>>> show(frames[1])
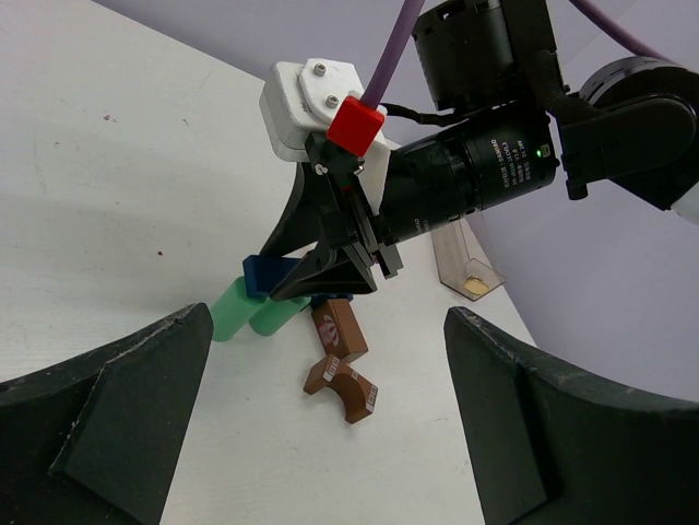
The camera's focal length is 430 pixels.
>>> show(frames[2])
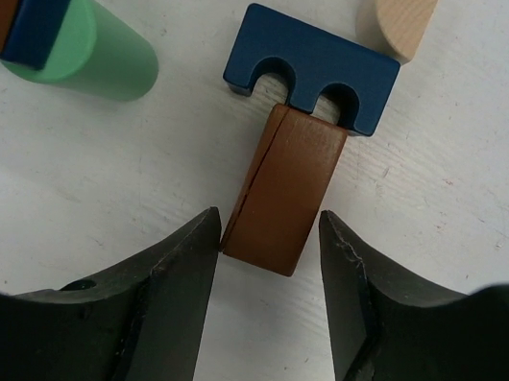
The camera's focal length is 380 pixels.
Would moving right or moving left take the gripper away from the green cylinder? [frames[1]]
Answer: right
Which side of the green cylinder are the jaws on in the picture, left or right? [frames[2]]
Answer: right
